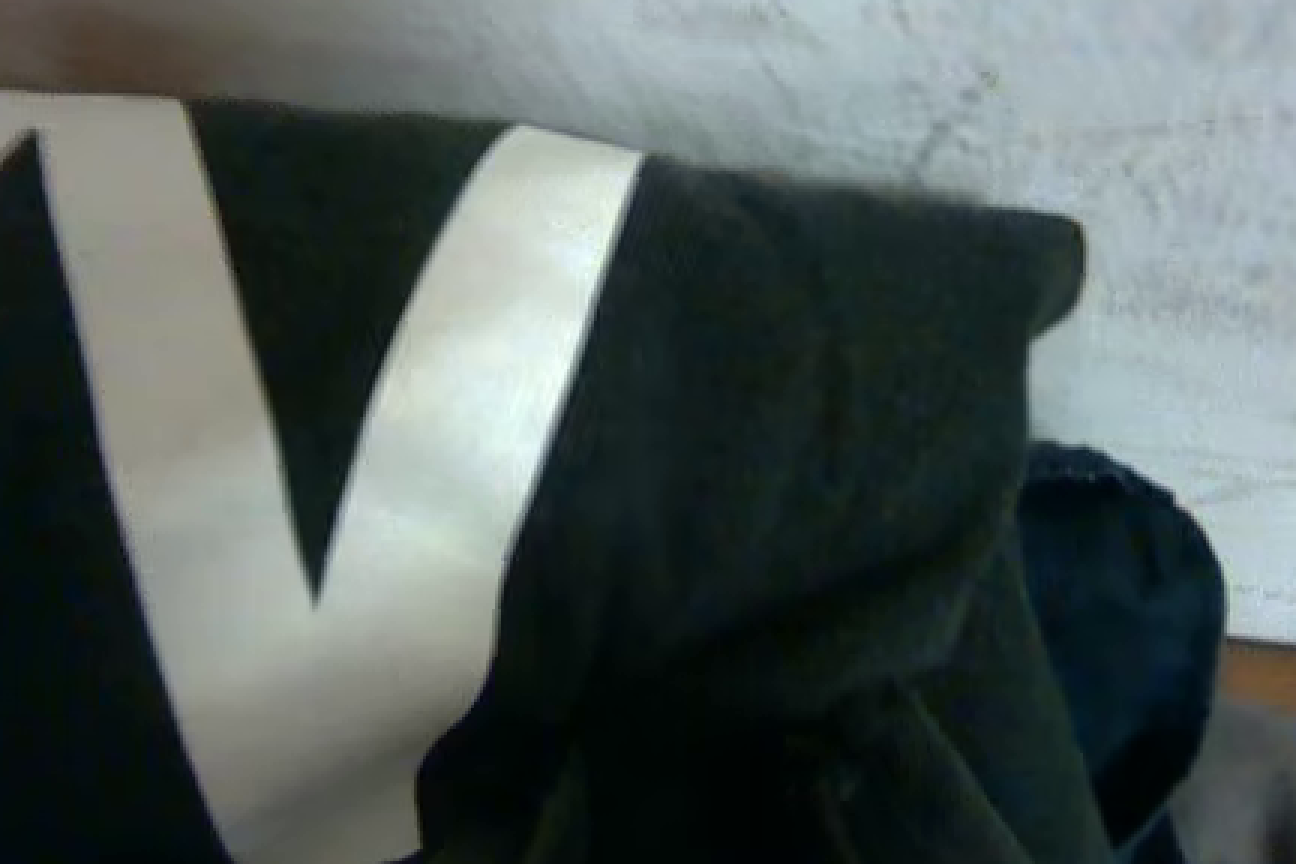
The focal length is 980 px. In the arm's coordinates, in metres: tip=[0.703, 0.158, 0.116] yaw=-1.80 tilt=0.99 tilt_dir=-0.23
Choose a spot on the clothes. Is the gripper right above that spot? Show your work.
Clothes: pixel (730, 493)
Spot straight below the gripper: (691, 775)
Gap right in the image ≈ 0.003 m
Gap up in the image ≈ 0.021 m
Image right, in the arm's axes = (cos(yaw), sin(yaw)) = (cos(-1.80), sin(-1.80)) = (-0.227, -0.974)
Image up, in the arm's axes = (-sin(yaw), cos(yaw)) = (0.974, -0.227)
Move = gap right × image right + gap up × image up = 0.003 × (-0.227, -0.974) + 0.021 × (0.974, -0.227) = (0.020, -0.008) m
Target = tip + move = (0.703, 0.158) + (0.020, -0.008) = (0.723, 0.150) m
Distance to move = √(0.020² + (-0.008)²) = 0.022 m
Lined up (within 0.02 m)? 0.022 ≥ 0.02, so no
